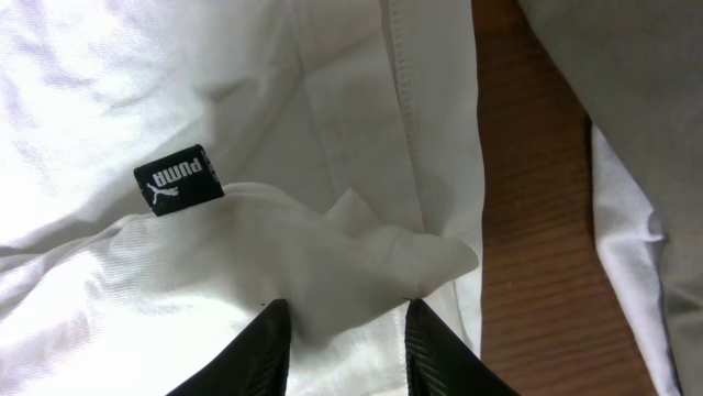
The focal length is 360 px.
Alignment to the small black cloth label, two components please: lateral and vertical.
[A] left: 51 millimetres, then up: 31 millimetres
[B] right: 51 millimetres, then up: 31 millimetres
[C] right: 51 millimetres, then down: 31 millimetres
[D] left: 51 millimetres, then down: 31 millimetres
=> A
TCP to the white cloth near (628,229), side/vertical/depth components?
[A] left: 89 millimetres, then up: 15 millimetres, then forward: 27 millimetres
[B] right: 89 millimetres, then up: 15 millimetres, then forward: 27 millimetres
=> B
The small black cloth label — how far ahead of the fingertips along the approach axis?
[A] 55 millimetres
[B] 13 millimetres
[C] 27 millimetres
=> C
